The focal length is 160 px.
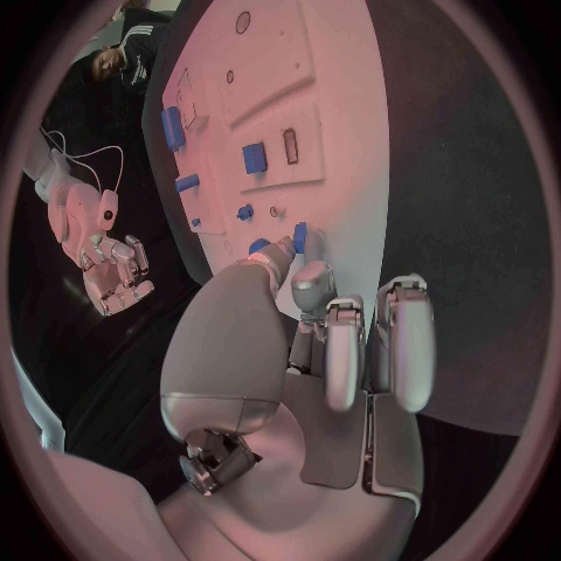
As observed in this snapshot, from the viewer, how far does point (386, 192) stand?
10.0 cm

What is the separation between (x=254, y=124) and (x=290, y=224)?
0.324 ft

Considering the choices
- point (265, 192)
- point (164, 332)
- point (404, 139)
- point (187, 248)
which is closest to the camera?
point (404, 139)

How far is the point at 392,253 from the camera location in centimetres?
12.0

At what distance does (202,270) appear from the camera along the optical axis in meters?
0.457

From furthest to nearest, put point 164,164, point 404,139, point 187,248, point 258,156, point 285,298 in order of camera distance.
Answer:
point 187,248 → point 164,164 → point 285,298 → point 258,156 → point 404,139

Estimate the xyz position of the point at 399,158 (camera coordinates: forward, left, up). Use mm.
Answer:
(84, -83, 71)

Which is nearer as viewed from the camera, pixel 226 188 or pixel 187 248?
pixel 226 188

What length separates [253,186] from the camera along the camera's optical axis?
0.171m

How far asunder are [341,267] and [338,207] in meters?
0.050

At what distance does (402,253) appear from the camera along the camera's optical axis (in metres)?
0.114

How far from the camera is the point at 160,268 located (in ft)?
2.841

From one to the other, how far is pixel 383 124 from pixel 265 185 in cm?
12.1

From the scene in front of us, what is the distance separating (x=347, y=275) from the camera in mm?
158

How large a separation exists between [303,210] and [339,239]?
0.141ft

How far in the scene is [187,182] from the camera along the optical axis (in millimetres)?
206

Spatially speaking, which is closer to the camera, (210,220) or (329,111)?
(329,111)

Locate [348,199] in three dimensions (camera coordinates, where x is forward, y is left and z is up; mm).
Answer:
(122, -55, 56)

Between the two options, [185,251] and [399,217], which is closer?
[399,217]

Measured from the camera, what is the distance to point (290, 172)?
0.134 meters

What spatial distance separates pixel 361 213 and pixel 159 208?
1097 millimetres

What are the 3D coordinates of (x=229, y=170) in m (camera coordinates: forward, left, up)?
(0.186, 0.072, 0.119)

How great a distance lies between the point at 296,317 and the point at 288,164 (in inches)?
6.97
